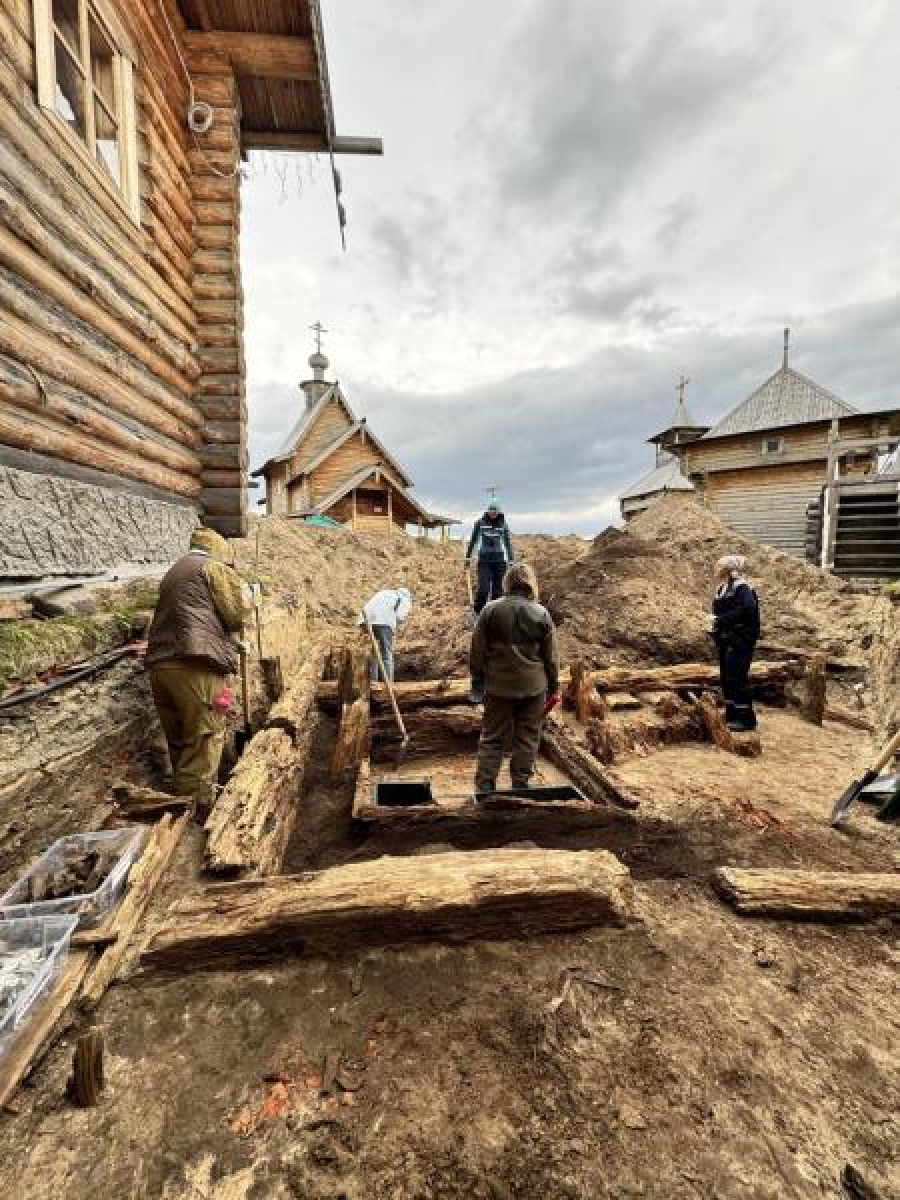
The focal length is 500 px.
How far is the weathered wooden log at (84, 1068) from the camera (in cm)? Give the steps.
Opposite edges: (86, 1030), (86, 1108)
Actual span ~ 25.2 cm
Span in the image = 1108 - 1030 = 78 px
Distance from the camera = focal length * actual span / span in the image = 500 * 25.2 / 78 = 161.5 cm
